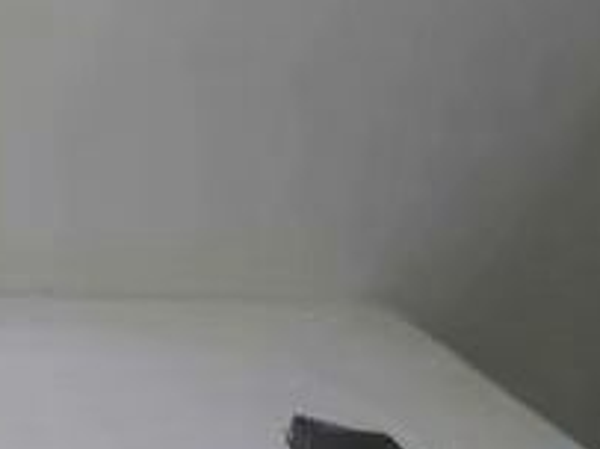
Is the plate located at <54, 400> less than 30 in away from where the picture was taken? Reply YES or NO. YES
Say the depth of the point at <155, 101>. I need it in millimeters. 700 mm
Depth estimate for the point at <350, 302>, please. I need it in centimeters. 76.6 cm
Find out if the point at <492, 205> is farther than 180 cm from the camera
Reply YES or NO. NO
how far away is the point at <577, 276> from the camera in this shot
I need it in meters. 0.810 m
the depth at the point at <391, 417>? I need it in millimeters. 535 mm
